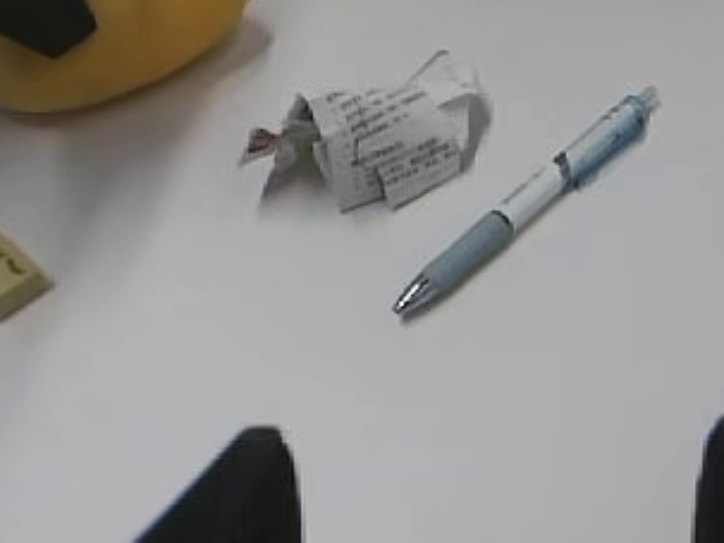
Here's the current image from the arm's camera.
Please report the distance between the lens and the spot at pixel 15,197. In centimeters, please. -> The distance between the lens and the spot at pixel 15,197 is 46 centimeters.
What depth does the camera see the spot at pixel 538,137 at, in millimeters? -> The spot at pixel 538,137 lies at roughly 451 millimeters from the camera.
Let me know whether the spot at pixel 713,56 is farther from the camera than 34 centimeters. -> Yes
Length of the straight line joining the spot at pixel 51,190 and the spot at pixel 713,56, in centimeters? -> The actual distance between the spot at pixel 51,190 and the spot at pixel 713,56 is close to 27 centimeters.
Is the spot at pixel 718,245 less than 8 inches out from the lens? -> No
